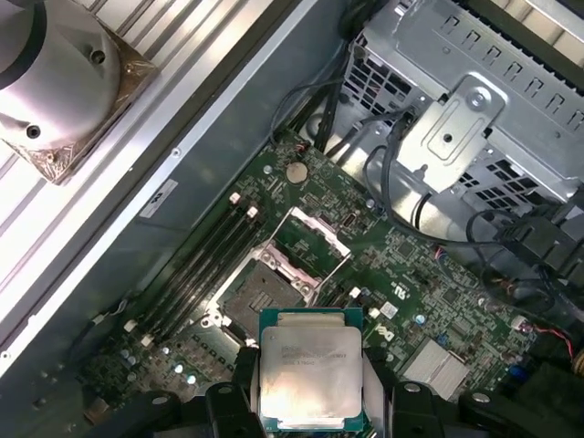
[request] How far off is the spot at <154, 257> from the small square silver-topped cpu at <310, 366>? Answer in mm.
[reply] 202 millimetres
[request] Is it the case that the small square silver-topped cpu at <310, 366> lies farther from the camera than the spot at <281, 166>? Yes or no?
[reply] no
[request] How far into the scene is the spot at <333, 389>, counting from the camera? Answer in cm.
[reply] 15.2 centimetres
